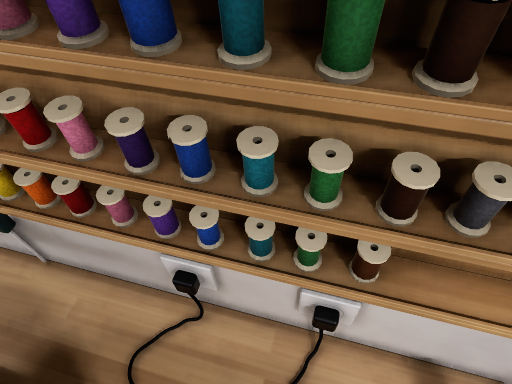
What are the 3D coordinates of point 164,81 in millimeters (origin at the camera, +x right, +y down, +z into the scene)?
(-48, -58, 184)

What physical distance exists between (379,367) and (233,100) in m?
0.552

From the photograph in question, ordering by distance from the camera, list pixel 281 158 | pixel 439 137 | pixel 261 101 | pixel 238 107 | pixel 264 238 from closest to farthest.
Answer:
pixel 261 101 < pixel 439 137 < pixel 238 107 < pixel 281 158 < pixel 264 238

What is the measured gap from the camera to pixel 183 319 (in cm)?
66.1

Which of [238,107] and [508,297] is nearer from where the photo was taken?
[238,107]

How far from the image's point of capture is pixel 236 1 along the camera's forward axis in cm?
15.7

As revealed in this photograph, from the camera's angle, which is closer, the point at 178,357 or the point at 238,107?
the point at 238,107

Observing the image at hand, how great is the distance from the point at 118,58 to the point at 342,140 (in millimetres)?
156

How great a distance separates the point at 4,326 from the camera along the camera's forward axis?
66.7cm

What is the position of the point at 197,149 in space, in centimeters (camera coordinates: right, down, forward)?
(-4.2, -3.1, 25.2)

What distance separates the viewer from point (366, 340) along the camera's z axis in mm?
605

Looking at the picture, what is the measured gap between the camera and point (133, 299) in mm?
688

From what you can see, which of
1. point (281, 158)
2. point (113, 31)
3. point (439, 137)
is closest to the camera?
point (113, 31)

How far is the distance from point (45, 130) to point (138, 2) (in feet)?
0.615

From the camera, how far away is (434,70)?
159mm

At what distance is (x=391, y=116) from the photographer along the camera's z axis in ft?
0.536

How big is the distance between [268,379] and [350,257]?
355 mm

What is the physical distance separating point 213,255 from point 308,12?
0.811 feet

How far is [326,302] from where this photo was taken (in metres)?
0.498

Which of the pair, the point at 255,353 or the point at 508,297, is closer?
the point at 508,297

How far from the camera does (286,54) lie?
18.8cm

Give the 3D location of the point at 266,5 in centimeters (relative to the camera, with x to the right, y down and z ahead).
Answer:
(0.6, -10.3, 19.3)

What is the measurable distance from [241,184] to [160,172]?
6.8 cm
